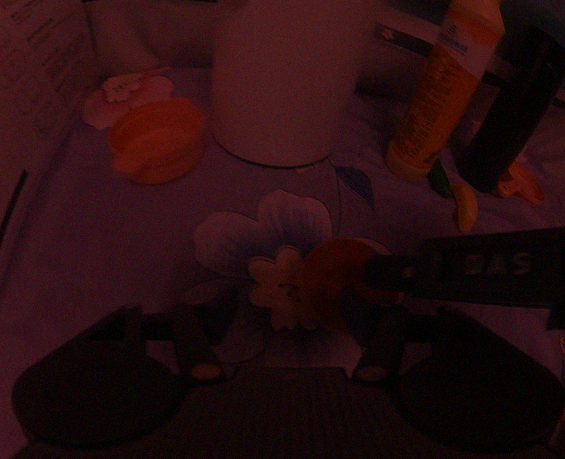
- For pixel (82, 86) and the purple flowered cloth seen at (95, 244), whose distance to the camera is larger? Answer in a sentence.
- From the camera's viewpoint, the farther of pixel (82, 86) and the purple flowered cloth seen at (95, 244) is pixel (82, 86).
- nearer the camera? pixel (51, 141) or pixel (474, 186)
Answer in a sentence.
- Pixel (51, 141) and pixel (474, 186) differ in depth, and the closer of them is pixel (51, 141).
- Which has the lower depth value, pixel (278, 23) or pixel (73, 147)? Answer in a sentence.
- Weighing pixel (278, 23) against pixel (73, 147) for camera distance, the nearer is pixel (278, 23).
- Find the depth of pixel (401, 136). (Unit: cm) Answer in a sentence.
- Pixel (401, 136) lies at roughly 26.7 cm from the camera.
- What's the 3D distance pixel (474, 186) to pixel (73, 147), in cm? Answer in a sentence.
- Measured point to point, pixel (474, 186) and pixel (73, 147) are 49.1 cm apart.
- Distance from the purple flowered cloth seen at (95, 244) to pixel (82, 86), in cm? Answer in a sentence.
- Pixel (82, 86) and the purple flowered cloth seen at (95, 244) sit about 25.4 cm from each other.
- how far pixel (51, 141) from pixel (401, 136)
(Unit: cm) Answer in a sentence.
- The straight-line distance between pixel (51, 141) and pixel (401, 136) is 39.5 cm.
